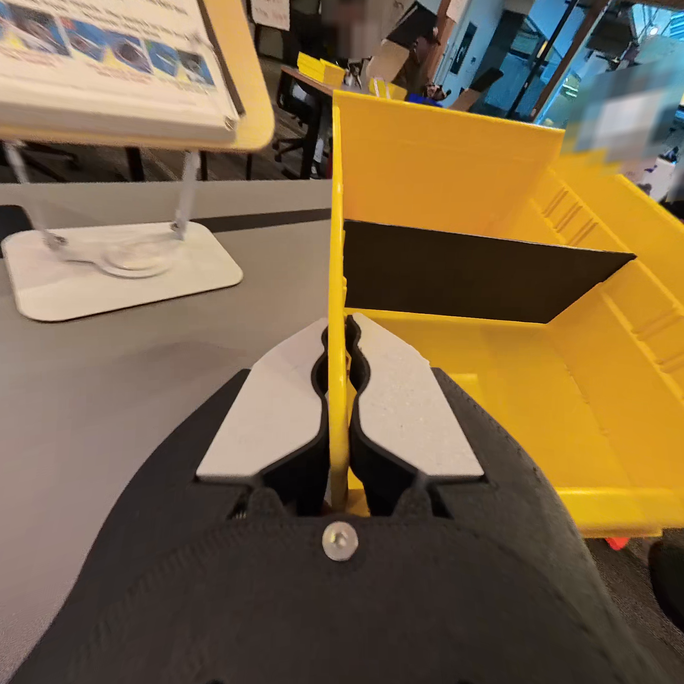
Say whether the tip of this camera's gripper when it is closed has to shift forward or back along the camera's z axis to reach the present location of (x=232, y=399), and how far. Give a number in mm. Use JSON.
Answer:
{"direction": "back", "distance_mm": 61}

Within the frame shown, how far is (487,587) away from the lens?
44mm

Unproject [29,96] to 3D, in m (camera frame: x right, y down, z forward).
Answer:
(-0.215, -0.168, 0.197)

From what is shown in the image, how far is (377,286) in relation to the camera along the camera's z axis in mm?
209

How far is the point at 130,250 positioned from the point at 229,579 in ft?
1.438

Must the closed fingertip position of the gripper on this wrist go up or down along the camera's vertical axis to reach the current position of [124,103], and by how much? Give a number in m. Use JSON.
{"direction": "up", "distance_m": 0.184}

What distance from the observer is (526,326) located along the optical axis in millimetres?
244

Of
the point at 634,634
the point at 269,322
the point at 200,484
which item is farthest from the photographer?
the point at 634,634

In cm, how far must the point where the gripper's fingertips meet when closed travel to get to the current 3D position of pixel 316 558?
10.6

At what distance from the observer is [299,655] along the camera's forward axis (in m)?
0.038

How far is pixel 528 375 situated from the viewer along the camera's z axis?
8.54 inches

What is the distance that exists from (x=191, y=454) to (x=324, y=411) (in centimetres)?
3.3

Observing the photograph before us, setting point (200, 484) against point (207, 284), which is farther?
point (207, 284)

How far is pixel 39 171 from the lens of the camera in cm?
141.3

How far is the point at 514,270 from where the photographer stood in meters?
0.199

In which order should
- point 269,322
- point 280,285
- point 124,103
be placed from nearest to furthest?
1. point 124,103
2. point 269,322
3. point 280,285

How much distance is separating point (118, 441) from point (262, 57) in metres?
6.659

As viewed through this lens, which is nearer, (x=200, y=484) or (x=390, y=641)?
(x=390, y=641)

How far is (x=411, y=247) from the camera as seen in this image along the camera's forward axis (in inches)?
7.18

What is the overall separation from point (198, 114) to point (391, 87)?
114.05 inches

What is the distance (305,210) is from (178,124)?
14.81 inches

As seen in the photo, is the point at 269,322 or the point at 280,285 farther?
the point at 280,285

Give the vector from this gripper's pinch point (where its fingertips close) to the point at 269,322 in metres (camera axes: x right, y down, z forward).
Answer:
(-0.092, -0.014, 0.221)

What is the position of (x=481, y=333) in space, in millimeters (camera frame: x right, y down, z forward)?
(113, -7, 233)

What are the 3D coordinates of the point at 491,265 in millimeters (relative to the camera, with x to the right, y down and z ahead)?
(102, -52, 196)

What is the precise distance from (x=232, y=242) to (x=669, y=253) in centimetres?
48.4

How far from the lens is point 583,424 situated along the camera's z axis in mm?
198
